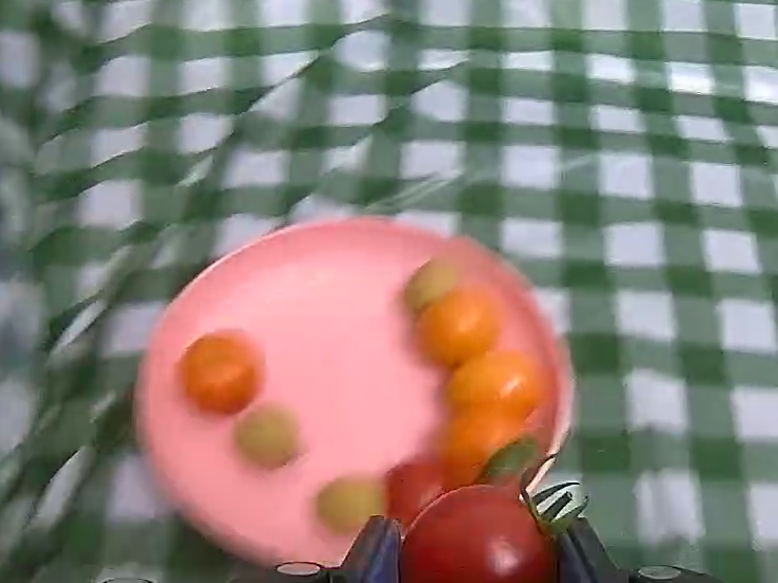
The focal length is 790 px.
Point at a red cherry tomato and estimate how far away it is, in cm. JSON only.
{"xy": [476, 566], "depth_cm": 13.1}
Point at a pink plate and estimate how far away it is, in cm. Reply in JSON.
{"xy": [318, 294], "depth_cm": 40.1}
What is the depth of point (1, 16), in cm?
38.1
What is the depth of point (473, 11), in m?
0.560
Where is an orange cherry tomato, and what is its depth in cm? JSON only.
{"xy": [217, 366], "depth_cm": 34.2}
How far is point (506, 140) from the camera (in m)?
0.493
